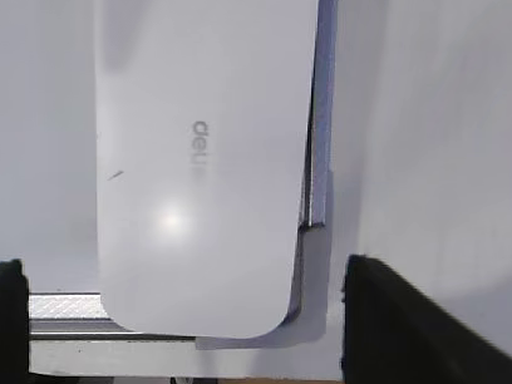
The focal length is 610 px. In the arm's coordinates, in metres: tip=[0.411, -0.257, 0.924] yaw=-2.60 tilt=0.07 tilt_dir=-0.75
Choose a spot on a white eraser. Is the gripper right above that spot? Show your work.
White eraser: pixel (206, 117)
Spot straight below the gripper: (182, 178)
Error right in the image ~ 0.007 m
Error up in the image ~ 0.019 m
Image right, in the arm's axes = (cos(yaw), sin(yaw)) = (cos(-2.60), sin(-2.60)) = (-0.857, -0.516)
Image up, in the arm's axes = (-sin(yaw), cos(yaw)) = (0.516, -0.857)
Move = error right * image right + error up * image up = 0.007 * (-0.857, -0.516) + 0.019 * (0.516, -0.857) = (0.004, -0.020) m
Goal = tip + move = (0.411, -0.257) + (0.004, -0.020) = (0.415, -0.277) m
Length of the move = sqrt(0.004**2 + (-0.020)**2) = 0.02040 m
Lined up (within 0.02 m)? 0.02040 >= 0.02, so no
